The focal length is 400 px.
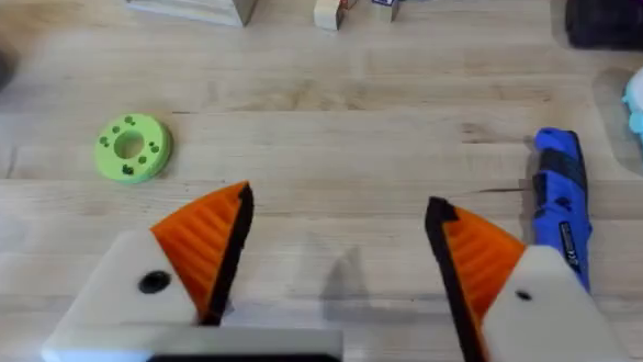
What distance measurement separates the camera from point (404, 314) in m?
0.418

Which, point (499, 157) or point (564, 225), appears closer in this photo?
point (564, 225)

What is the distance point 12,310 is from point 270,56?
424mm

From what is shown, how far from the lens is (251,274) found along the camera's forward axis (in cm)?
44.8

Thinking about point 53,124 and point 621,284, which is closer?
point 621,284

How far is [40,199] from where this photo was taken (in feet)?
1.652

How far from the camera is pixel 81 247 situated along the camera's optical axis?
0.478m

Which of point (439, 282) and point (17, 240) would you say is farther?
point (17, 240)

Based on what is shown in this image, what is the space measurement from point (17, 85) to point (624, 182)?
0.776 metres

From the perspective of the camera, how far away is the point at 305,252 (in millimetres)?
449

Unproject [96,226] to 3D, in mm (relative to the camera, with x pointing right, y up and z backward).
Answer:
(-267, -54, -485)

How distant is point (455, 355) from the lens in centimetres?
40.1

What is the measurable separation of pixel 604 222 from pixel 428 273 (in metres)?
0.199

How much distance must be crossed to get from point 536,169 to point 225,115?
378 mm

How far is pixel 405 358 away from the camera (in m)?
0.405

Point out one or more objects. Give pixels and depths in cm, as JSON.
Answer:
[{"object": "screwdriver", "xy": [560, 205], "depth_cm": 39.8}, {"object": "pale wooden table", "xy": [341, 106], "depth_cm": 50.0}]

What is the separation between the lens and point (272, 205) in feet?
1.541

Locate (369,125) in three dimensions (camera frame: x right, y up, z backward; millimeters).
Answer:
(58, 68, -488)
